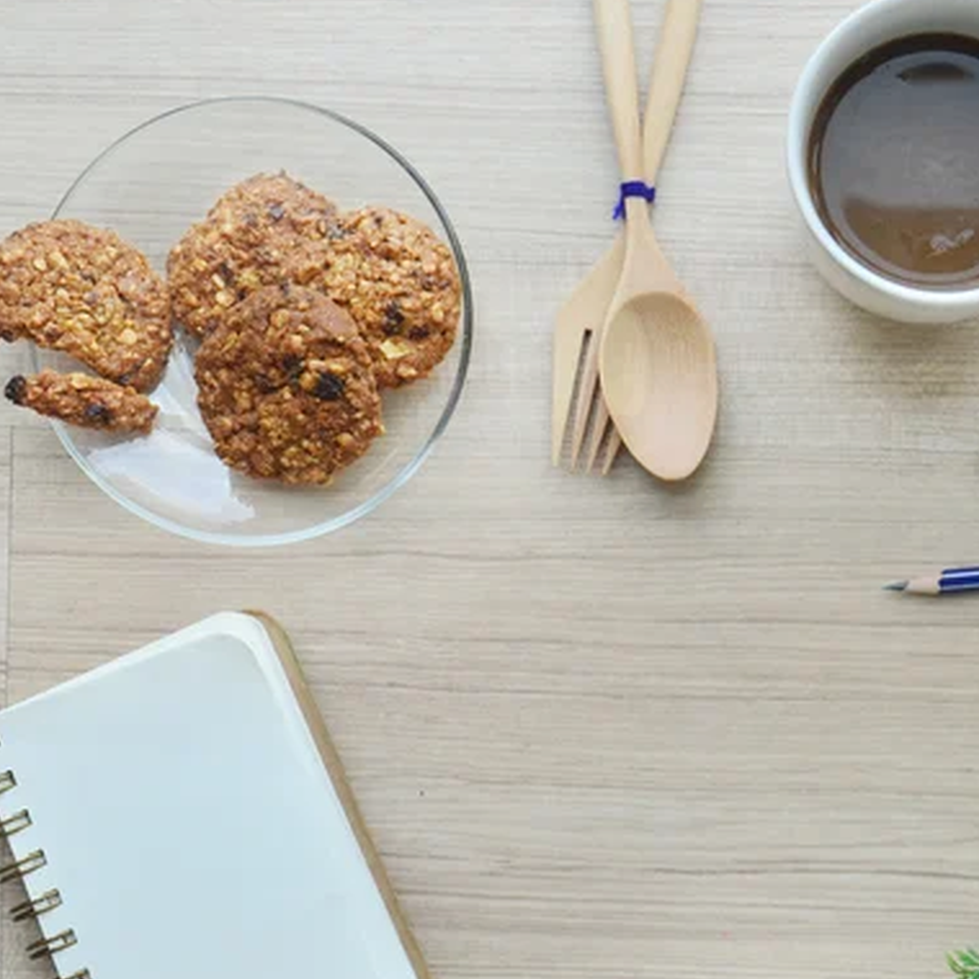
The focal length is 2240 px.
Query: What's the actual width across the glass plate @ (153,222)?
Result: ~134 millimetres
